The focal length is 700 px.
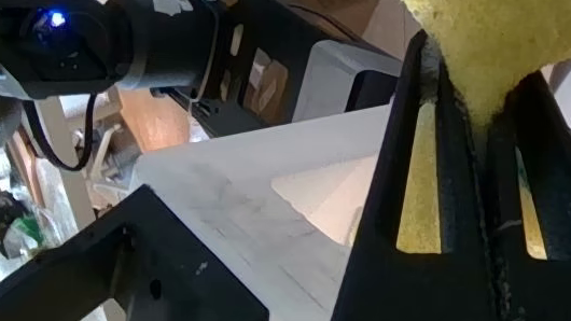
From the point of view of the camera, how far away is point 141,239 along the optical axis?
12.05 inches

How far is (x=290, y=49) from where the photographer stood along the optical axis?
58.9 cm

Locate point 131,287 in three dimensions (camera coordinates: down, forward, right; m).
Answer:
(0.051, 0.310, -0.062)

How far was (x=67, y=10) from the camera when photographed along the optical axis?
0.554m

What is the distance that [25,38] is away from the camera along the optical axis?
1.753 ft

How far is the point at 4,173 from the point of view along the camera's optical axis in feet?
5.760

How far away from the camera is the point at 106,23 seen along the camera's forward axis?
582 millimetres

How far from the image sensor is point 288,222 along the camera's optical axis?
323 mm

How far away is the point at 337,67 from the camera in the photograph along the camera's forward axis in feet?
1.784

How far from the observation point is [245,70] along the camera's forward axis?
0.638 m

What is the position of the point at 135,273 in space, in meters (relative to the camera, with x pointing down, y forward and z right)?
(0.045, 0.309, -0.060)

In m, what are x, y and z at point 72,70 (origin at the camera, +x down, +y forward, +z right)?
(-0.071, 0.564, -0.161)
